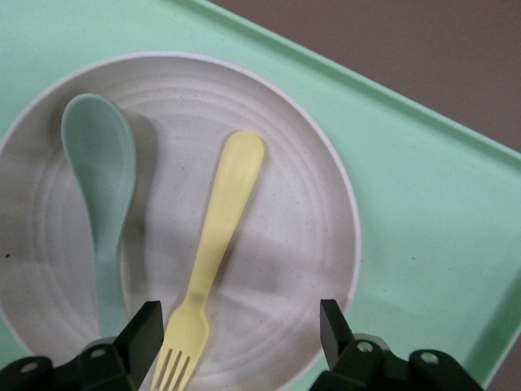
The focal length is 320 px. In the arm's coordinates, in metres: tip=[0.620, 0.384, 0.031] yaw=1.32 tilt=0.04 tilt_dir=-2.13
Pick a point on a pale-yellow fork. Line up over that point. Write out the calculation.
Pale-yellow fork: at (217, 232)
Going straight down, the gripper lands at: (246, 290)
Offset right in the image ≈ -0.015 m
Offset up in the image ≈ 0.038 m
Image right, in the arm's axes = (cos(yaw), sin(yaw)) = (cos(1.32), sin(1.32)) = (0.248, 0.969)
Image up, in the arm's axes = (-sin(yaw), cos(yaw)) = (-0.969, 0.248)
Move = offset right * image right + offset up * image up = -0.015 * (0.248, 0.969) + 0.038 * (-0.969, 0.248) = (-0.041, -0.005) m
Target = tip + move = (0.620, 0.384) + (-0.041, -0.005) = (0.579, 0.379) m
Distance to move = sqrt((-0.041)^2 + (-0.005)^2) = 0.041 m
Lined up before the move (within 0.02 m)? 0.041 >= 0.02, so no
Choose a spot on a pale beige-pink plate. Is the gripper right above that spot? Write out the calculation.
Pale beige-pink plate: at (285, 245)
Going straight down, the gripper lands at: (246, 290)
Offset right in the image ≈ 0.024 m
Offset up in the image ≈ 0.028 m
Image right, in the arm's axes = (cos(yaw), sin(yaw)) = (cos(1.32), sin(1.32)) = (0.248, 0.969)
Image up, in the arm's axes = (-sin(yaw), cos(yaw)) = (-0.969, 0.248)
Move = offset right * image right + offset up * image up = 0.024 * (0.248, 0.969) + 0.028 * (-0.969, 0.248) = (-0.021, 0.030) m
Target = tip + move = (0.620, 0.384) + (-0.021, 0.030) = (0.599, 0.414) m
Distance to move = sqrt((-0.021)^2 + 0.030^2) = 0.037 m
Lined up (within 0.02 m)? 0.037 >= 0.02, so no
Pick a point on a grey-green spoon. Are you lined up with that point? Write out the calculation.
Grey-green spoon: at (102, 183)
Going straight down, the gripper lands at: (246, 290)
Offset right in the image ≈ -0.078 m
Offset up in the image ≈ 0.066 m
Image right, in the arm's axes = (cos(yaw), sin(yaw)) = (cos(1.32), sin(1.32)) = (0.248, 0.969)
Image up, in the arm's axes = (-sin(yaw), cos(yaw)) = (-0.969, 0.248)
Move = offset right * image right + offset up * image up = -0.078 * (0.248, 0.969) + 0.066 * (-0.969, 0.248) = (-0.083, -0.059) m
Target = tip + move = (0.620, 0.384) + (-0.083, -0.059) = (0.537, 0.325) m
Distance to move = sqrt((-0.083)^2 + (-0.059)^2) = 0.102 m
Lined up (within 0.02 m)? 0.102 >= 0.02, so no
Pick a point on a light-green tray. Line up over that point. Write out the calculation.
Light-green tray: at (407, 196)
Going straight down, the gripper lands at: (246, 290)
Offset right in the image ≈ 0.096 m
Offset up in the image ≈ 0.057 m
Image right, in the arm's axes = (cos(yaw), sin(yaw)) = (cos(1.32), sin(1.32)) = (0.248, 0.969)
Image up, in the arm's axes = (-sin(yaw), cos(yaw)) = (-0.969, 0.248)
Move = offset right * image right + offset up * image up = 0.096 * (0.248, 0.969) + 0.057 * (-0.969, 0.248) = (-0.031, 0.107) m
Target = tip + move = (0.620, 0.384) + (-0.031, 0.107) = (0.589, 0.491) m
Distance to move = sqrt((-0.031)^2 + 0.107^2) = 0.111 m
Lined up before the move (within 0.02 m)? 0.111 >= 0.02, so no
